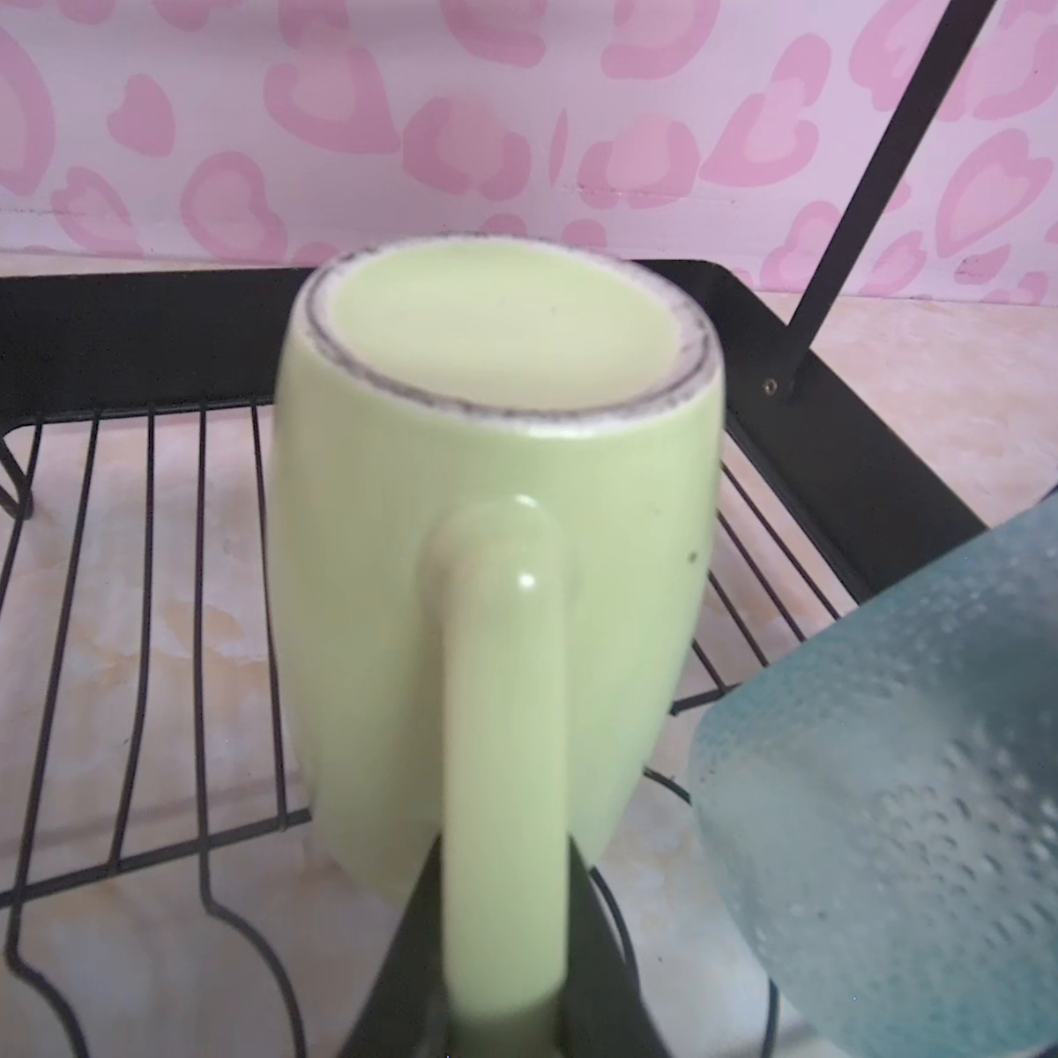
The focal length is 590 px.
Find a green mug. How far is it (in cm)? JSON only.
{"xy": [481, 513], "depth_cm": 6.3}
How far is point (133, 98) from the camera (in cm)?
30.7
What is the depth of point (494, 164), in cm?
35.1
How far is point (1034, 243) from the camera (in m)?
0.436
